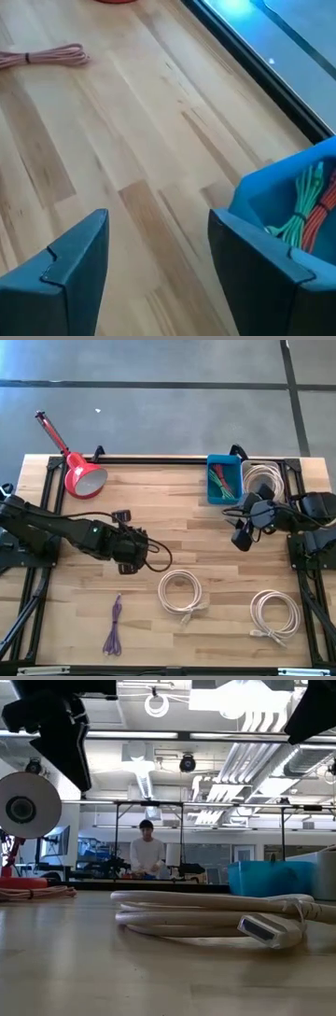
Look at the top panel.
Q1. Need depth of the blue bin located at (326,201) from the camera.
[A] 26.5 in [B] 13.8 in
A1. B

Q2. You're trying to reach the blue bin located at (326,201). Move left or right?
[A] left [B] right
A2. B

